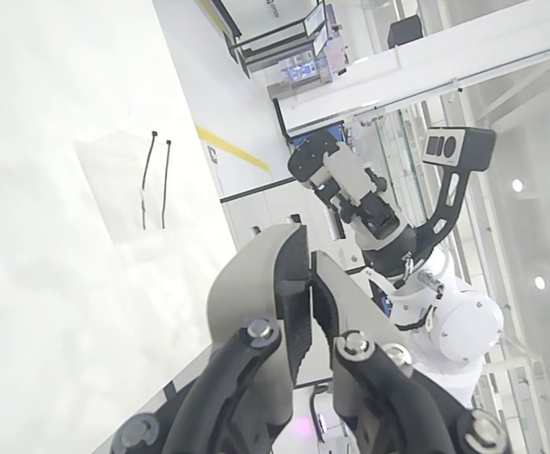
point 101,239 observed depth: 319 millimeters.
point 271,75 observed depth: 4005 millimeters.
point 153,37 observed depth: 551 millimeters.
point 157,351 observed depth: 339 millimeters.
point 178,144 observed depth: 525 millimeters.
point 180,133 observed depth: 545 millimeters.
